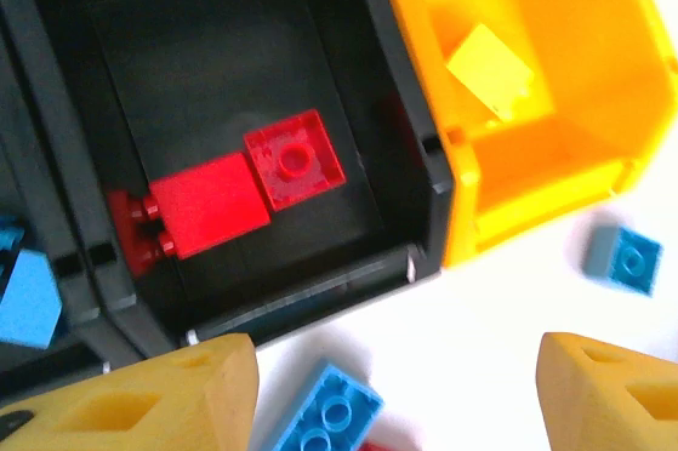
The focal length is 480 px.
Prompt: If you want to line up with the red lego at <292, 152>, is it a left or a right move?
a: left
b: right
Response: a: left

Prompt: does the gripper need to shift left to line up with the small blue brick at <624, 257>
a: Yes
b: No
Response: b: No

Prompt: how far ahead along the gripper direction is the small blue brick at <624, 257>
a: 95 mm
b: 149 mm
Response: b: 149 mm

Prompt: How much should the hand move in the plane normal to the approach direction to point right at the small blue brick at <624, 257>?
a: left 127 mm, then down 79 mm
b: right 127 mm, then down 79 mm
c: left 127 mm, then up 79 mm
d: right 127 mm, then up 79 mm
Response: b: right 127 mm, then down 79 mm

